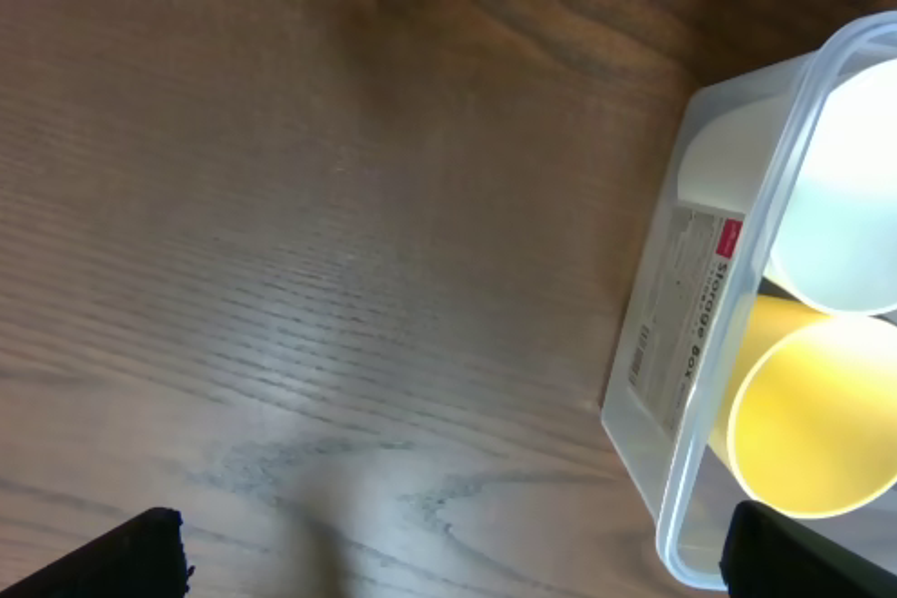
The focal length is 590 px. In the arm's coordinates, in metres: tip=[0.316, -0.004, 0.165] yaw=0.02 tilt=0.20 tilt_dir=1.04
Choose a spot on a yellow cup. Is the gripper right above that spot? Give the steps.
Yellow cup: at (829, 408)
Going straight down, the gripper lands at: (400, 291)
Offset right in the image: about 0.166 m
Offset up in the image: about -0.034 m
Image right, in the arm's axes = (cos(yaw), sin(yaw)) = (cos(0.02), sin(0.02)) = (1.000, 0.020)
Image up, in the arm's axes = (-sin(yaw), cos(yaw)) = (-0.020, 1.000)
Move = offset right * image right + offset up * image up = 0.166 * (1.000, 0.020) + (-0.034) * (-0.020, 1.000) = (0.167, -0.031) m
Goal = tip + move = (0.316, -0.004) + (0.167, -0.031) = (0.483, -0.035) m
Distance to move = sqrt(0.167^2 + (-0.031)^2) = 0.170 m
Lined up (within 0.02 m)? 0.170 >= 0.02, so no
